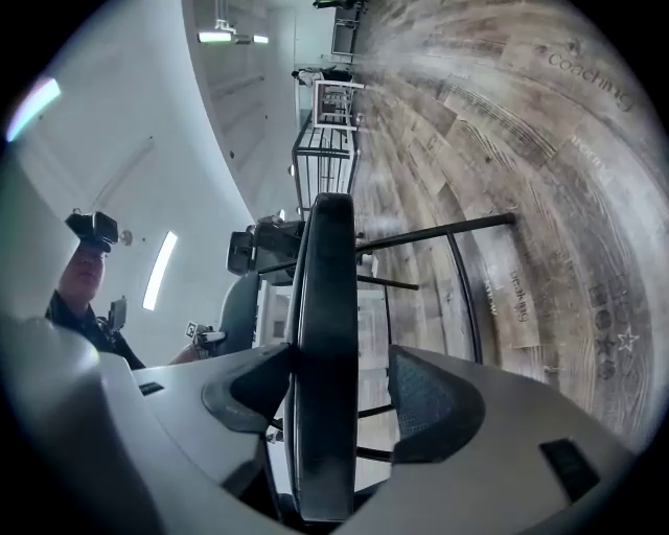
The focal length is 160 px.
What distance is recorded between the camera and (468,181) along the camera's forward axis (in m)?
0.35

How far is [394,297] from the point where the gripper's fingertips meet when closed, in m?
0.82

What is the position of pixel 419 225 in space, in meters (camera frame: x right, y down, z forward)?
(0.363, -0.194, 0.626)

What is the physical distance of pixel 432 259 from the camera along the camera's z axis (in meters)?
0.54

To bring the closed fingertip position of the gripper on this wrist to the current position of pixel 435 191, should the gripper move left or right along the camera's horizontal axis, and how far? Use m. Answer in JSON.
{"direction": "right", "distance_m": 0.385}

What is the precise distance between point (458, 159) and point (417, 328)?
0.65 m

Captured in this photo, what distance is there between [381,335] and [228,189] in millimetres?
3438

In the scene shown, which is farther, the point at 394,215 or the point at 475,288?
the point at 394,215

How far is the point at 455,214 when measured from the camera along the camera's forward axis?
419 millimetres

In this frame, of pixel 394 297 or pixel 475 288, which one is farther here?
pixel 394 297

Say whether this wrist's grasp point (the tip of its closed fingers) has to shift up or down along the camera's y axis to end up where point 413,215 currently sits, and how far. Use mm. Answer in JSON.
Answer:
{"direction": "up", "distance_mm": 305}

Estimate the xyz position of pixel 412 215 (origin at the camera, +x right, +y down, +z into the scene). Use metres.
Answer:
(0.361, -0.255, 0.683)

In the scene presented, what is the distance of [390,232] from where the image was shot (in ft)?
3.10

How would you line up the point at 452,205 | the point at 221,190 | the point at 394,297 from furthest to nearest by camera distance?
the point at 221,190
the point at 394,297
the point at 452,205

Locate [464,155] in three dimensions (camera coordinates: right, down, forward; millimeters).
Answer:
(396, -353, 340)

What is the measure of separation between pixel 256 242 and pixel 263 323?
0.60 meters

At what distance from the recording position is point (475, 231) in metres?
0.35

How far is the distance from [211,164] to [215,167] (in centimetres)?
9.0

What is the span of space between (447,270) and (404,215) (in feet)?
1.37

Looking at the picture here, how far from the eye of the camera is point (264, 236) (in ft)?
3.75

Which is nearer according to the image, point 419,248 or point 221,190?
point 419,248

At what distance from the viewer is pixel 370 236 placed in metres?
1.38

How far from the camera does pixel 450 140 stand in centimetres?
38.5

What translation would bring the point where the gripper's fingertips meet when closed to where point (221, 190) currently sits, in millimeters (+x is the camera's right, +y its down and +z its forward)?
(-2250, -1609, 2405)

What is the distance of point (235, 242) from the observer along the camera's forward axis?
0.99 metres

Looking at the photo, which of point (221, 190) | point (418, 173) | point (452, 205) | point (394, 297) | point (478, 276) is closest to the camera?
point (478, 276)

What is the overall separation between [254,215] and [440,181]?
3.79 meters
